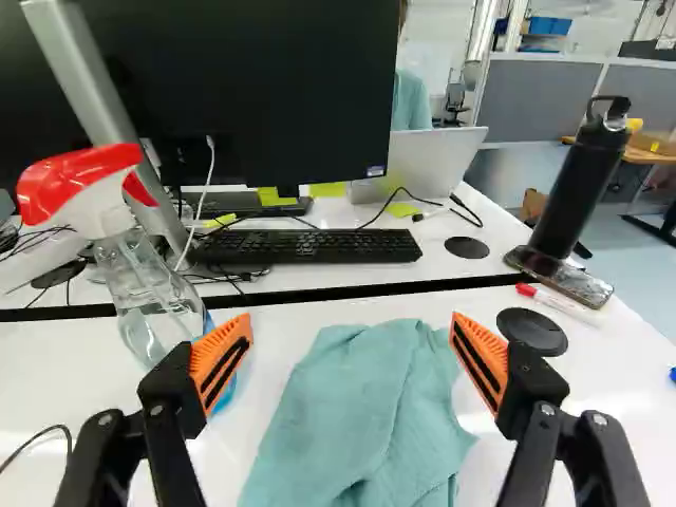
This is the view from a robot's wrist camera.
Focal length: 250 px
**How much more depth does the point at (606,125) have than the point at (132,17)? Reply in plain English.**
The depth offset of the point at (606,125) relative to the point at (132,17) is 59 millimetres.

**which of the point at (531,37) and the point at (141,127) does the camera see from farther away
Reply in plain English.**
Out of the point at (531,37) and the point at (141,127), the one further from the camera is the point at (531,37).

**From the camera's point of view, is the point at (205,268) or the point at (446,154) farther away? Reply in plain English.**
Between the point at (446,154) and the point at (205,268), the one lying at greater depth is the point at (446,154).

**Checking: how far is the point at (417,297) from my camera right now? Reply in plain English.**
The distance from the camera to the point at (417,297) is 424 millimetres.

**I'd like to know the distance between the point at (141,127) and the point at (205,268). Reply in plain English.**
Going straight from the point at (141,127) to the point at (205,268) covers 246 millimetres.

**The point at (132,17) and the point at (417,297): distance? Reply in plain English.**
The point at (132,17) and the point at (417,297) sit about 556 millimetres from each other.

